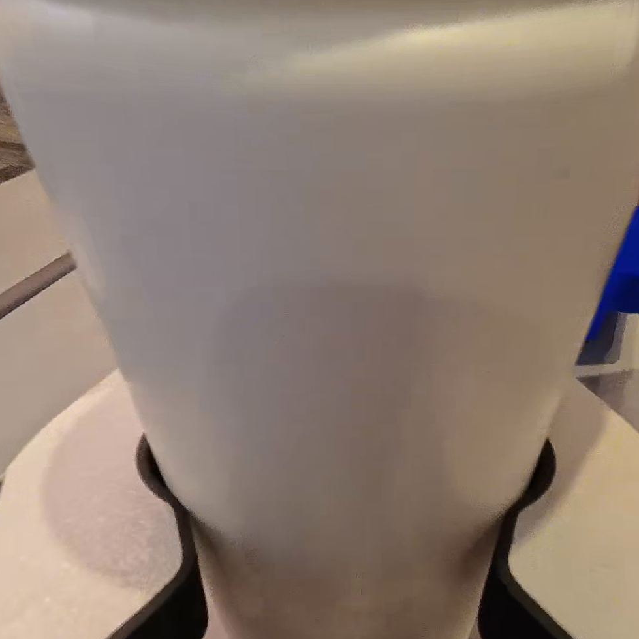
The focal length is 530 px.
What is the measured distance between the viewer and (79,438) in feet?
0.314

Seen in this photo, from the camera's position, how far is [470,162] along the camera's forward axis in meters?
0.043

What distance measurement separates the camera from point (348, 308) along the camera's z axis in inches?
1.96

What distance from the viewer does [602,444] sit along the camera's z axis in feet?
0.300

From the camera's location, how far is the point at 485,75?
4.0 centimetres

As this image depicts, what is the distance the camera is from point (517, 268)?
0.050 metres

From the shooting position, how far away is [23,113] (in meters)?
0.052
